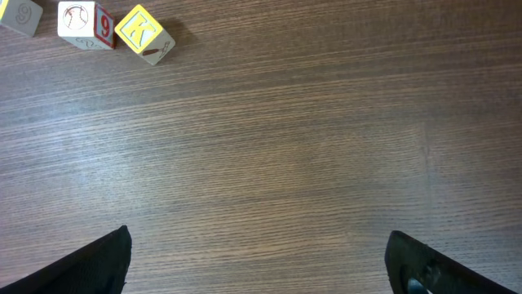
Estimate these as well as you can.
> Are my fingertips within 3.7 inches of the yellow cube at column 140, row 31?
No.
> Measured only along the gripper's pointing direction, how far away from the fingertips is the white cube at column 86, row 21? In inches, please.
Approximately 6.5 inches.
> Check the wrist cam and decide if the hand goes up or down to aim at the white cube at column 86, row 21.
Head up to aim at the white cube at column 86, row 21.
> Quick one: lateral offset from the jaws to the white cube at column 86, row 21? In inches, please.
Looks like 5.6 inches to the left.
